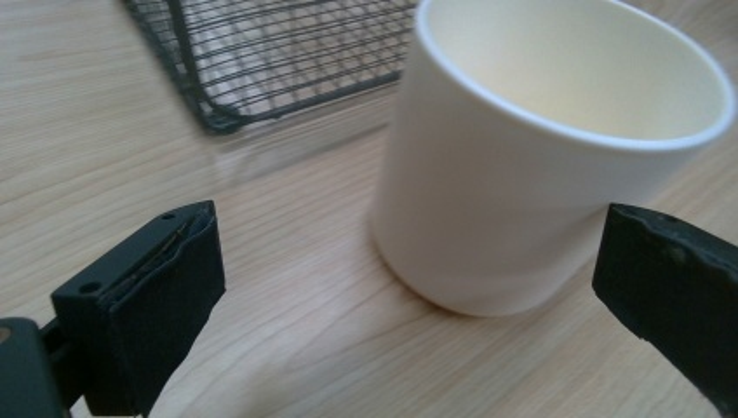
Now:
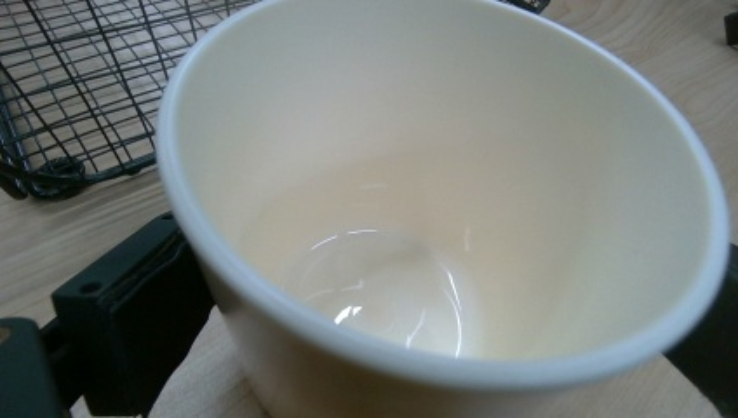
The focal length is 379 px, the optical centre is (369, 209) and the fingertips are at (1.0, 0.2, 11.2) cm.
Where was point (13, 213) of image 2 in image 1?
[194, 141]
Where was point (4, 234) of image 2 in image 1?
[191, 154]
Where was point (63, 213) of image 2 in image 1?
[229, 143]
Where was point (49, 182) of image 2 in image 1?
[228, 116]
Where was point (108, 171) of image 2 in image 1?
[262, 114]
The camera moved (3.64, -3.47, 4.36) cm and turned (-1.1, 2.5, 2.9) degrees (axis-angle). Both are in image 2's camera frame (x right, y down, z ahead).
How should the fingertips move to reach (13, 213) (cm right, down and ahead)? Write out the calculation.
Same point in image 1: (194, 141)
Lens distortion: small
Corrected for the turn = (194, 141) rotated by (1.1, -2.5, -2.9) degrees = (169, 142)
Shift in x = 169 − 13 = 156 px
Pixels from centre = 169 − 369 = -200 px
Depth = (focal length × move right − pixels from centre × move ahead) / shift = (379 × 3.64 − (-200) × 4.36) / 156 = (1379.56 − (-872)) / 156 = 2251.56 / 156 = 14.4 cm
Right of the camera ≈ -13.7 cm
Down from the camera ≈ 0.2 cm
From the fingertips = (right, down, depth) − fingertips = (-13.7, 0.2, 14.4) − (1.0, 0.2, 11.2) = (-14.7, 0.0, 3.2) cm
If I closed now, would that point be between the fingertips? no
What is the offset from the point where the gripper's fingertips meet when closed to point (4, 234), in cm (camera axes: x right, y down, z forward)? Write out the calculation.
Same point in image 1: (191, 154)
Lens distortion: small
Corrected for the turn = (191, 154) rotated by (1.1, -2.5, -2.9) degrees = (167, 155)
Shift in x = 167 − 4 = 163 px
Pixels from centre = 167 − 369 = -202 px
Depth = (focal length × move right − pixels from centre × move ahead) / shift = (379 × 3.64 − (-202) × 4.36) / 163 = (1379.56 − (-880.72)) / 163 = 2260.28 / 163 = 13.9 cm
Right of the camera = (x − centre x) × depth / focal length = (4 − 369) × 13.9 / 379 = -13.4 cm
Down from the camera = (y − centre y) × depth / focal length = (234 − 209) × 13.9 / 379 = 0.9 cm
From the fingertips = (right, down, depth) − fingertips = (-13.4, 0.9, 13.9) − (1.0, 0.2, 11.2) = (-14.4, 0.7, 2.7) cm
If I closed now, would that point be between the fingertips? no
